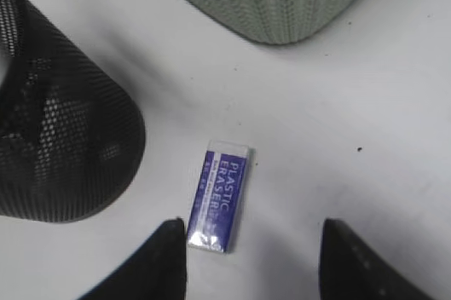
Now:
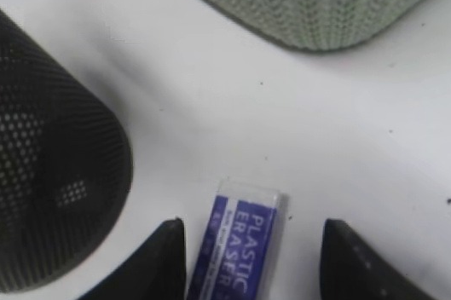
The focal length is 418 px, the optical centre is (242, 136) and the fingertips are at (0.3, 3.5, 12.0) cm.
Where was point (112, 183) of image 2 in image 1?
[134, 144]
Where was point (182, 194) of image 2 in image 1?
[182, 150]
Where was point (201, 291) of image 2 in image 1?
[199, 211]
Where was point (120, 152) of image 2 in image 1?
[136, 121]
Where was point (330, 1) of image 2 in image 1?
[275, 9]
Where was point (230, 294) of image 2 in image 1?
[218, 213]
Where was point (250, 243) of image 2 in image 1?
[229, 181]
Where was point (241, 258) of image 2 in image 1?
[224, 190]
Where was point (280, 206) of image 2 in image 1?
[249, 157]
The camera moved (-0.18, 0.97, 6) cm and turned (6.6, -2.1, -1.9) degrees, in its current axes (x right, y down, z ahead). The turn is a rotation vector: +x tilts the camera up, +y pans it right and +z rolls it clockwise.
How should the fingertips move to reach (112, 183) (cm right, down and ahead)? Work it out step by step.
Match in image 1: (134, 144)
Lens distortion: small
Without the rotation = (134, 144) rotated by (-6.6, 2.1, 1.9) degrees = (148, 189)
Disparity in x = 148 - 112 = 36 px
Pixels from centre = 148 - 242 = -94 px
Depth = (focal length × move right - pixels from centre × move ahead) / disparity = (418 × (-0.18) - (-94) × 6) / 36 = (-75.24 - (-564)) / 36 = 488.76 / 36 = 13.6 cm
Right of the camera = (x - centre x) × depth / focal length = (112 - 242) × 13.6 / 418 = -4.2 cm
Down from the camera = (y - centre y) × depth / focal length = (183 - 136) × 13.6 / 418 = 1.5 cm
From the fingertips = (right, down, depth) - fingertips = (-4.2, 1.5, 13.6) - (0.3, 3.5, 12.0) = (-4.5, -2.0, 1.6) cm
Would the fingertips close on that exact spot? no
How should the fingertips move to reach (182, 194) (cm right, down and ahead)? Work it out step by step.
Match in image 1: (182, 150)
Lens distortion: small
Without the rotation = (182, 150) rotated by (-6.6, 2.1, 1.9) degrees = (196, 197)
Disparity in x = 196 - 182 = 14 px
Pixels from centre = 196 - 242 = -46 px
Depth = (focal length × move right - pixels from centre × move ahead) / disparity = (418 × (-0.18) - (-46) × 6) / 14 = (-75.24 - (-276)) / 14 = 200.76 / 14 = 14.3 cm
Right of the camera = (x - centre x) × depth / focal length = (182 - 242) × 14.3 / 418 = -2.1 cm
Down from the camera = (y - centre y) × depth / focal length = (194 - 136) × 14.3 / 418 = 2.0 cm
From the fingertips = (right, down, depth) - fingertips = (-2.1, 2.0, 14.3) - (0.3, 3.5, 12.0) = (-2.4, -1.5, 2.3) cm
Would the fingertips close on that exact spot? no
